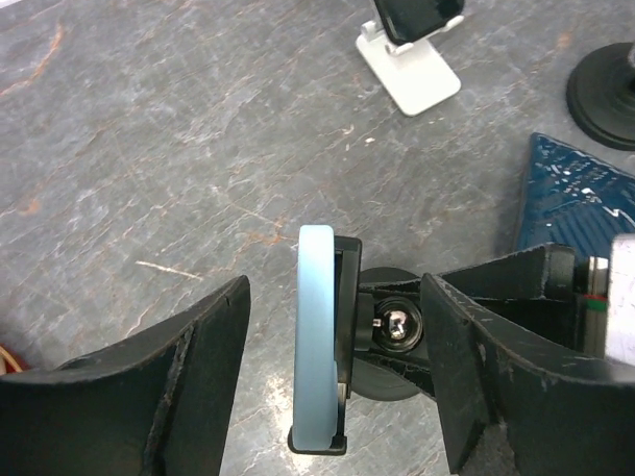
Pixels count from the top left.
Which way should the gripper drift, right or left, to bump into the phone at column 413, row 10? Right
Suppose another picture is butted against this photo's right edge. Is the phone nearer that shared border than the opposite edge? Yes
To remove the black stand at column 617, row 103 from the shot by discarding one half, left or right, which half goes? Right
